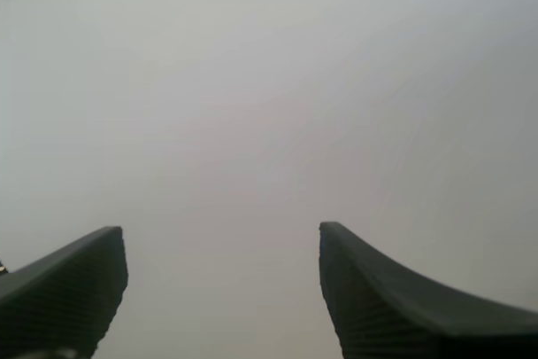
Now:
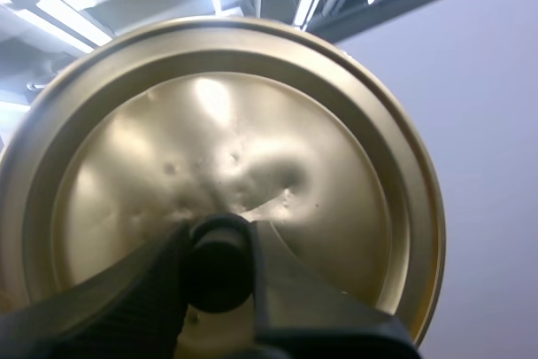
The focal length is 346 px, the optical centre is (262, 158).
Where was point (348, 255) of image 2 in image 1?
out of view
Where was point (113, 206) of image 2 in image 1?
out of view
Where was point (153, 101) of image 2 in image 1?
out of view
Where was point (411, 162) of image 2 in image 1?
out of view
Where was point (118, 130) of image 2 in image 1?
out of view
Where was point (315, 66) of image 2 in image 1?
out of view
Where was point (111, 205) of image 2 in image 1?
out of view
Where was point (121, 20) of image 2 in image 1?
out of view
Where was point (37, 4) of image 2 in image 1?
out of view
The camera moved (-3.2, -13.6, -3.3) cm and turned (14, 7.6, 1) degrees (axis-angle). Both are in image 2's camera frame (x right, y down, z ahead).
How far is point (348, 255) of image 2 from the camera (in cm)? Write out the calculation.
In image 1: out of view, so can't triangulate
Estimated depth ≈ 14.4 cm
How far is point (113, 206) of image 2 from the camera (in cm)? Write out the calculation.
In image 1: out of view, so can't triangulate
Estimated depth ≈ 14.1 cm
